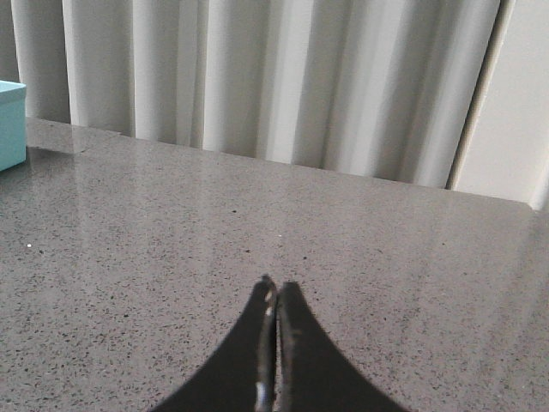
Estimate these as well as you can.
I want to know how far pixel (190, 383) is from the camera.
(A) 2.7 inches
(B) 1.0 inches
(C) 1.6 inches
(A) 2.7 inches
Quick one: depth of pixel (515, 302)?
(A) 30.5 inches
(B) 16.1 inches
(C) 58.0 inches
(B) 16.1 inches
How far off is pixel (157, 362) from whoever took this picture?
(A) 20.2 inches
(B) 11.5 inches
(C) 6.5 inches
(B) 11.5 inches
